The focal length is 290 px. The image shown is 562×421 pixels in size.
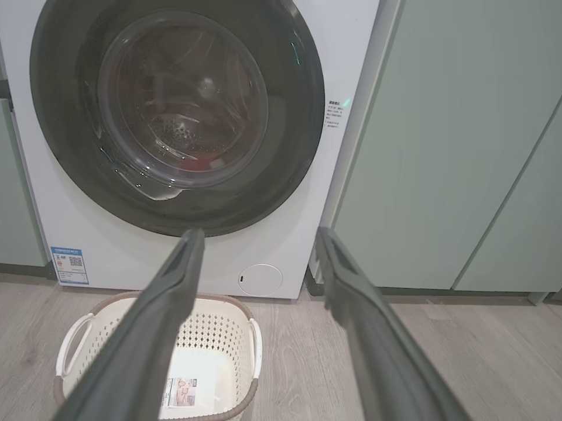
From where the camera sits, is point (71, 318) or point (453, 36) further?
point (71, 318)

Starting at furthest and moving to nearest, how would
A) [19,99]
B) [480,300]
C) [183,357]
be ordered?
[480,300], [183,357], [19,99]

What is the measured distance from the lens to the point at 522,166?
65.6 centimetres

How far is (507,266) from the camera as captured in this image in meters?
0.828

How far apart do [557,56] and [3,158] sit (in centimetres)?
108.4

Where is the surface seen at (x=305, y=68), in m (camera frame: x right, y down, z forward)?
(0.040, -0.229, 0.456)

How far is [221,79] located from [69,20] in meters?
0.236

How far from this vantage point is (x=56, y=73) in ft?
1.353

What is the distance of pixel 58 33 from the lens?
0.388 metres

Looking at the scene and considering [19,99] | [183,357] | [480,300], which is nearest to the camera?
[19,99]

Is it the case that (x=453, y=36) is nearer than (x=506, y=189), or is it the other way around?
(x=453, y=36)

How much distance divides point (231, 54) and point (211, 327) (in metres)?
0.525

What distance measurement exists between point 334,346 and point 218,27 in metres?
0.708

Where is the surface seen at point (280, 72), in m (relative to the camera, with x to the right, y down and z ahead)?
(-0.002, -0.226, 0.461)

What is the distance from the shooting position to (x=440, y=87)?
0.533 meters

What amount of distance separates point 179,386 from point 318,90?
60.2cm

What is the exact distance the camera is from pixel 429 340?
0.771 metres

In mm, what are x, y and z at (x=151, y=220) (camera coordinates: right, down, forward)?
(-261, 20, 565)

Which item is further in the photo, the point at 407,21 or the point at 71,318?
the point at 71,318

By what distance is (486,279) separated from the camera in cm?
84.5

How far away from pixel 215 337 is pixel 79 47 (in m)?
0.581

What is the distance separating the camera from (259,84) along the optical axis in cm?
48.1

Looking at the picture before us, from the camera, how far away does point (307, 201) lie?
2.020 feet
